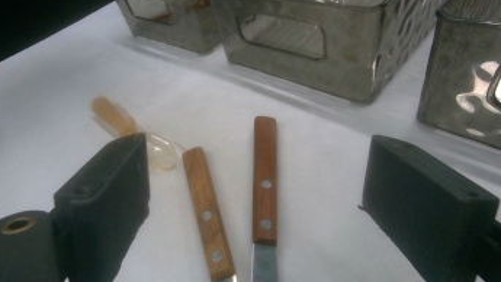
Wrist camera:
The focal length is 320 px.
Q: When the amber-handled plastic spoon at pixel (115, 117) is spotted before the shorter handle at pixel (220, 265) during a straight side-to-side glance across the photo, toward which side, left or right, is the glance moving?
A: right
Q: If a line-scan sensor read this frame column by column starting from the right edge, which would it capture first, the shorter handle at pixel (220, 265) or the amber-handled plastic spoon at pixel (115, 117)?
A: the shorter handle
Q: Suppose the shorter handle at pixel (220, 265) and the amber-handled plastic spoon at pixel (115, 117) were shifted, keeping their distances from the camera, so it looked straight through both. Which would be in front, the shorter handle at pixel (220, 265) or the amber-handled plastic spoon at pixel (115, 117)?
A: the shorter handle
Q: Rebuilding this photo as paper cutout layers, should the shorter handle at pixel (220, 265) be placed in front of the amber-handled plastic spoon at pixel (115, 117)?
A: yes
